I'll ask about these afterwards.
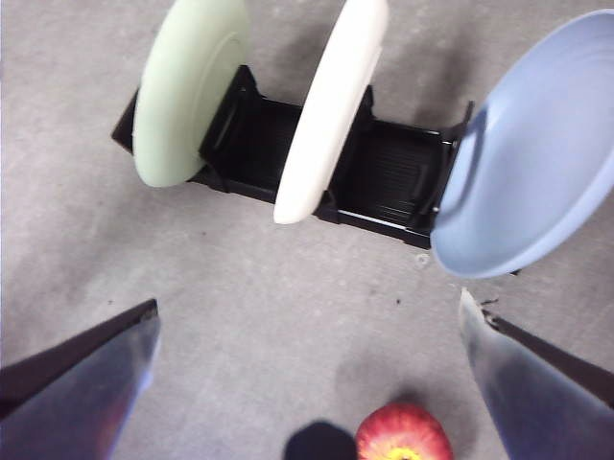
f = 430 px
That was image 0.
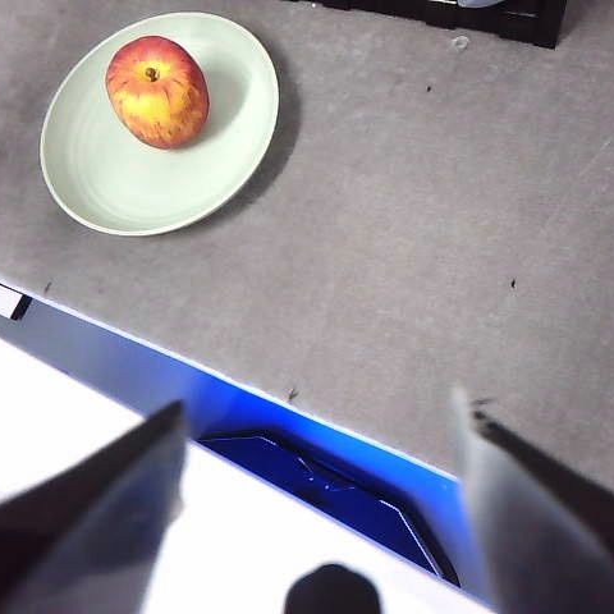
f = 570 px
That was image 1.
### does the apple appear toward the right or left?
left

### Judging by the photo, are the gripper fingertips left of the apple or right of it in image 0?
left

